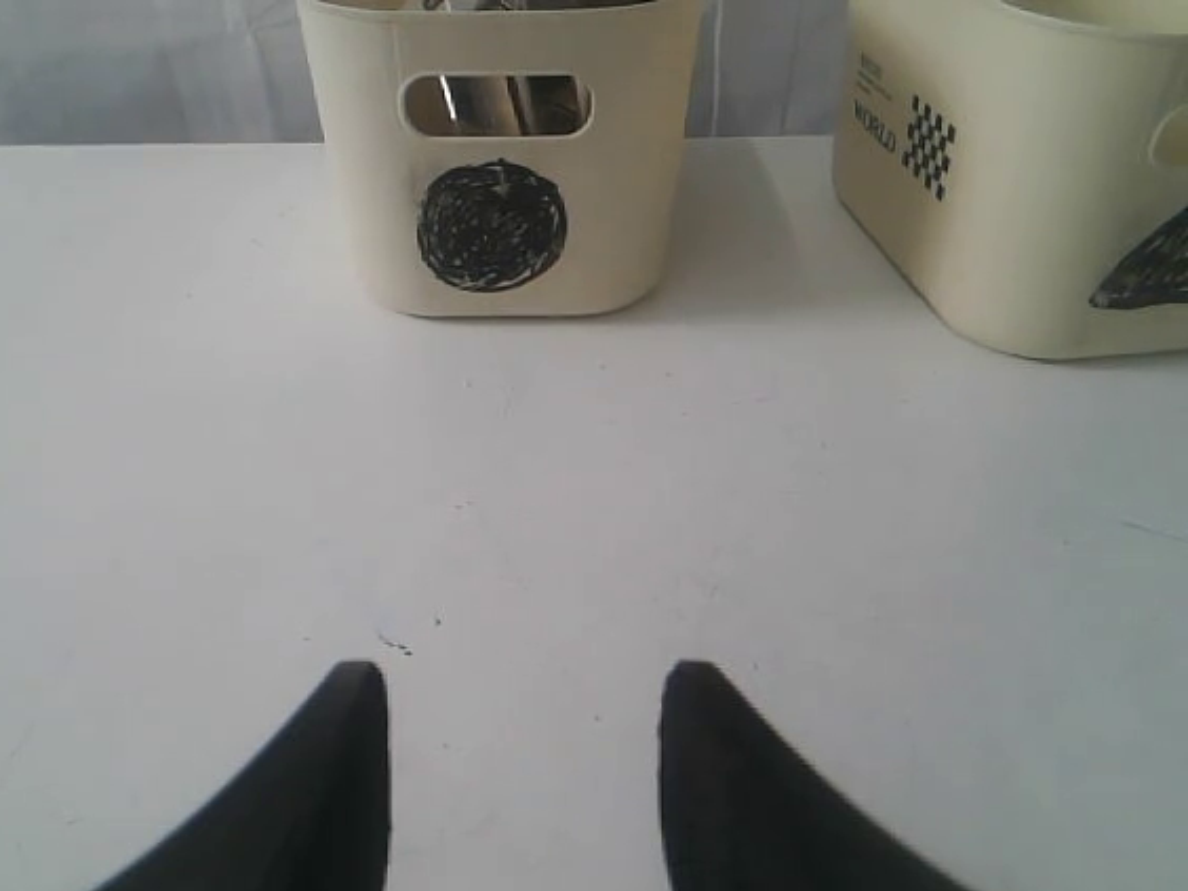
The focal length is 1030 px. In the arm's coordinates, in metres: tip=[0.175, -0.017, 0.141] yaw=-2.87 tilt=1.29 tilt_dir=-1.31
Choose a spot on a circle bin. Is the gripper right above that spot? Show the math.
Circle bin: pixel (498, 222)
Going straight down, the gripper lands: below the image
Gap right in the image ~ -0.005 m
Gap up in the image ~ 0.353 m
Image right, in the arm's axes = (cos(yaw), sin(yaw)) = (cos(-2.87), sin(-2.87)) = (-0.963, -0.268)
Image up, in the arm's axes = (-sin(yaw), cos(yaw)) = (0.268, -0.963)
Move = gap right * image right + gap up * image up = -0.005 * (-0.963, -0.268) + 0.353 * (0.268, -0.963) = (0.099, -0.339) m
Goal = tip + move = (0.175, -0.017) + (0.099, -0.339) = (0.274, -0.356) m
Distance to move = sqrt(0.099**2 + (-0.339)**2) = 0.353 m
Lined up (within 0.02 m)? 0.353 >= 0.02, so no
